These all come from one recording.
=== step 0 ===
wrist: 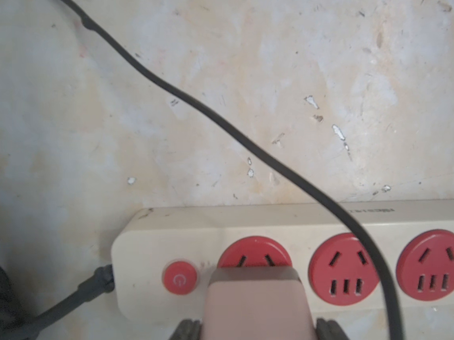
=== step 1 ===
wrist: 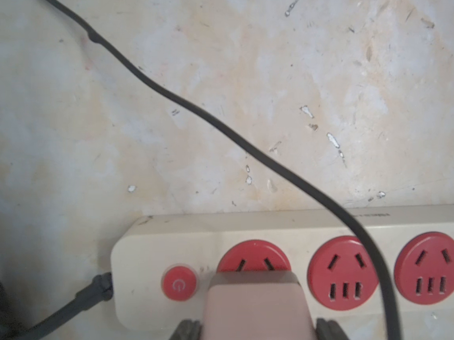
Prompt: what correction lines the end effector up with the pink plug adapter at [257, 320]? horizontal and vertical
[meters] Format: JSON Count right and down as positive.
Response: {"right_m": 0.002, "down_m": -0.012}

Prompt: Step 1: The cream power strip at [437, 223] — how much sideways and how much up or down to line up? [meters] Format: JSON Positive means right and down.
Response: {"right_m": 0.091, "down_m": -0.010}

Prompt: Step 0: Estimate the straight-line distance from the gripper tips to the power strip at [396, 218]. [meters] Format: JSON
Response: {"value_m": 0.084}

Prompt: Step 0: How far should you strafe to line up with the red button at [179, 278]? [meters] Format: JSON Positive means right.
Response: {"right_m": -0.030}

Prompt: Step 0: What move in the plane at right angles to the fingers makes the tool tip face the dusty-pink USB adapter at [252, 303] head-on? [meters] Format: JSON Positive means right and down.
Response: {"right_m": 0.001, "down_m": -0.012}

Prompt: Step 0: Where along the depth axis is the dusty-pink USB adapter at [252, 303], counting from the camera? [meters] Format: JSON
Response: {"value_m": 0.089}

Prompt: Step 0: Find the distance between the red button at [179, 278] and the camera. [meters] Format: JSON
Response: {"value_m": 0.116}

